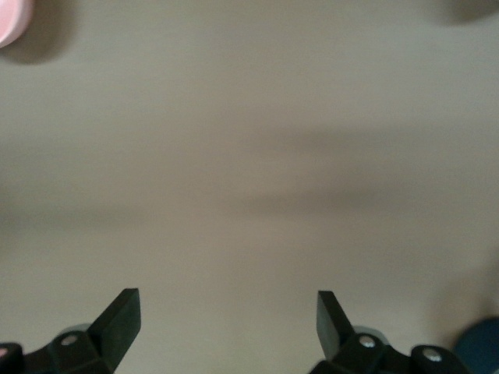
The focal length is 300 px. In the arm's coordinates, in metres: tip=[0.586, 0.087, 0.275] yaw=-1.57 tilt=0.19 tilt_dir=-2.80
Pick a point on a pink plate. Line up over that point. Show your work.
Pink plate: pixel (12, 17)
Spot straight below the gripper: (229, 174)
Error right in the picture ≈ -0.226 m
Error up in the picture ≈ 0.188 m
Picture right, in the arm's axes = (cos(yaw), sin(yaw)) = (cos(-1.57), sin(-1.57)) = (0.001, -1.000)
Picture up, in the arm's axes = (-sin(yaw), cos(yaw)) = (1.000, 0.001)
Move = error right × picture right + error up × picture up = -0.226 × (0.001, -1.000) + 0.188 × (1.000, 0.001) = (0.188, 0.226) m
Target = tip + move = (0.586, 0.087) + (0.188, 0.226) = (0.774, 0.313) m
Length of the move = √(0.188² + 0.226²) = 0.294 m
Lined up before the move (within 0.02 m)? 0.294 ≥ 0.02, so no
